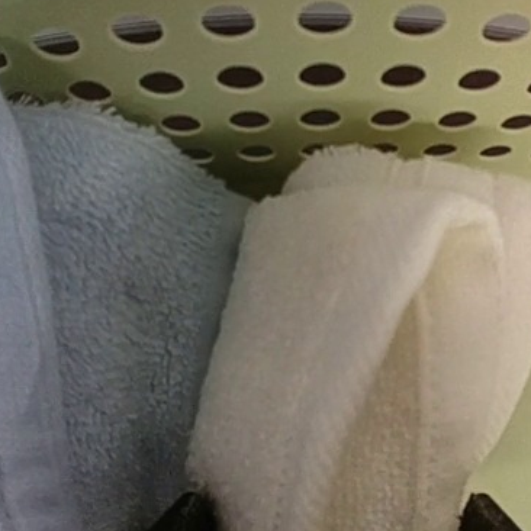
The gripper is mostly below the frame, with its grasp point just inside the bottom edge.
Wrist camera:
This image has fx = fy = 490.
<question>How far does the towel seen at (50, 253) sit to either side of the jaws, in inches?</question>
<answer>left by 1.8</answer>
